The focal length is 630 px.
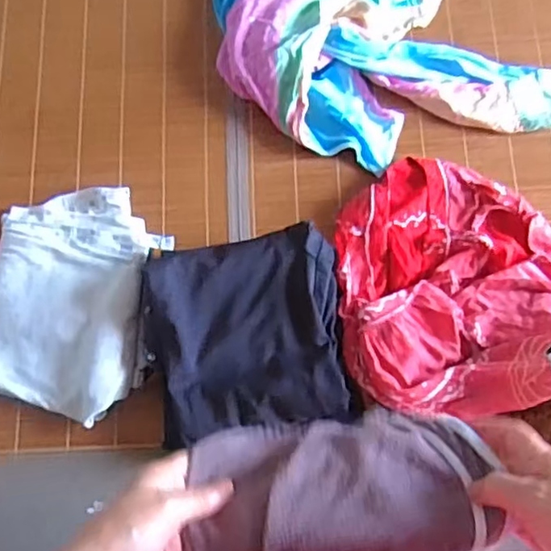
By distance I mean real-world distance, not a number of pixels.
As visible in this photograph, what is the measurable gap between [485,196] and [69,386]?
0.585 m

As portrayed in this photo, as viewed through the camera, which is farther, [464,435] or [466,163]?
[466,163]

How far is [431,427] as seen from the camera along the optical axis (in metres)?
0.457

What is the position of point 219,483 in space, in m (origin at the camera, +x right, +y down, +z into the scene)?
(-0.039, 0.145, 0.427)

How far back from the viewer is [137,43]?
0.953 m

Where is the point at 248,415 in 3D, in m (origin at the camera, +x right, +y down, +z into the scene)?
(-0.030, 0.160, 0.702)

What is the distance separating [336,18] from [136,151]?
0.334 meters

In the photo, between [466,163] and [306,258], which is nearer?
[306,258]

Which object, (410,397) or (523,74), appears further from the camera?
(523,74)

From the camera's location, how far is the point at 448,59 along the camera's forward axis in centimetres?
87.4

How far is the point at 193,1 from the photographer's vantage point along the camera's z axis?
96.4 cm

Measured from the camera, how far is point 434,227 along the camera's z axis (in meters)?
0.820

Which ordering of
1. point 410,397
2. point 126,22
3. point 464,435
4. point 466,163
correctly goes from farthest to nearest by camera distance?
point 126,22
point 466,163
point 410,397
point 464,435

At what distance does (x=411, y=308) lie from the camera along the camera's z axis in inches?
28.44

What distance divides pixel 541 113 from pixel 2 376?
0.786 meters

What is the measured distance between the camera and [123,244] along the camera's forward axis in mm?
819

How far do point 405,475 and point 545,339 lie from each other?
0.331 metres

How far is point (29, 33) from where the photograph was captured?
38.13 inches

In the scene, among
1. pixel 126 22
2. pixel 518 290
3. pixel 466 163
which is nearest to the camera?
pixel 518 290

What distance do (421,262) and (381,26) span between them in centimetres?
36.4

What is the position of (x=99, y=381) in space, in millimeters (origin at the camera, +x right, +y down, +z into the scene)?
(-210, 128, 745)

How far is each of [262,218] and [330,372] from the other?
249 mm

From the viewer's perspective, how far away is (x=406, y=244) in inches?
31.97
